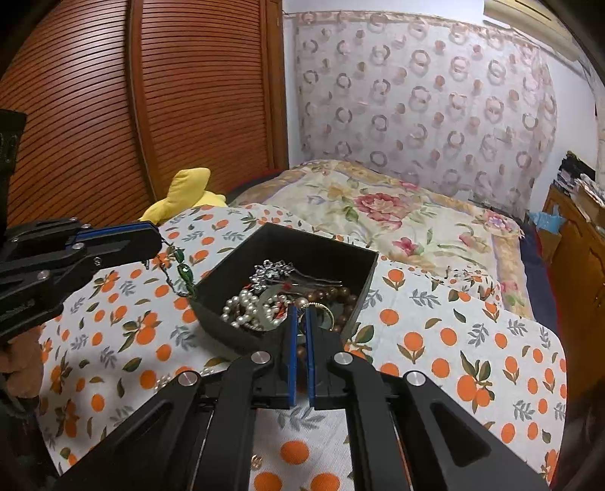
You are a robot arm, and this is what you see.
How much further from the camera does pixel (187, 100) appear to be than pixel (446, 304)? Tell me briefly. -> Close to 45.0 cm.
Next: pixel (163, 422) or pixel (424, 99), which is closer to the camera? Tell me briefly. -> Pixel (163, 422), by the look of it.
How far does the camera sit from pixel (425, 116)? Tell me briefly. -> 140.2 cm or so.
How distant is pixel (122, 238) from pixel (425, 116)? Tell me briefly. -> Roughly 201.0 cm.
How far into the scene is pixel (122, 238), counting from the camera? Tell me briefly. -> About 9.6 cm.
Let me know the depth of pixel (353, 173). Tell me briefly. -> Approximately 124.9 cm.
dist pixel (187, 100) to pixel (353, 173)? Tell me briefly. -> Approximately 94.5 cm.
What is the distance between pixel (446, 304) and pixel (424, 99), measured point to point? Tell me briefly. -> Estimated: 185.3 cm.
